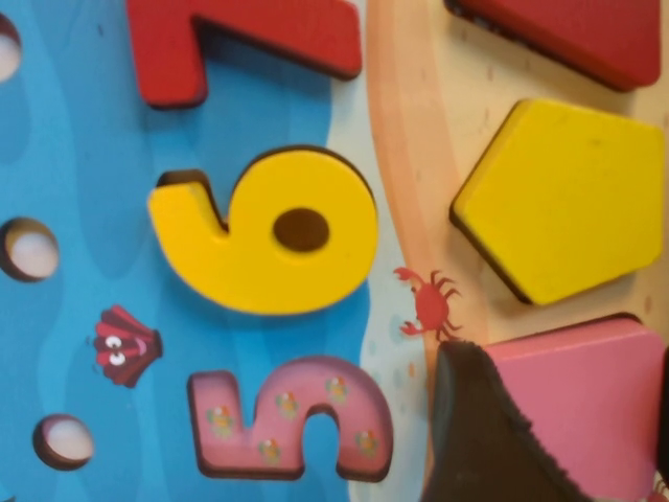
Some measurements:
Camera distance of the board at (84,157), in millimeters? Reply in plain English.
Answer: The distance from the camera to the board at (84,157) is 114 mm.
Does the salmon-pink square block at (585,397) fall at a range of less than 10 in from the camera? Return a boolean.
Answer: true
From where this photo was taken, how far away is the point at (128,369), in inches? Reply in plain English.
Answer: Measured from the camera, the point at (128,369) is 4.8 in away.
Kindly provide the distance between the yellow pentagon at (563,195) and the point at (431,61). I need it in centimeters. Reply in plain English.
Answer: The segment joining the yellow pentagon at (563,195) and the point at (431,61) has a length of 3.2 cm.
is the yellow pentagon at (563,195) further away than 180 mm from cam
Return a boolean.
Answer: false
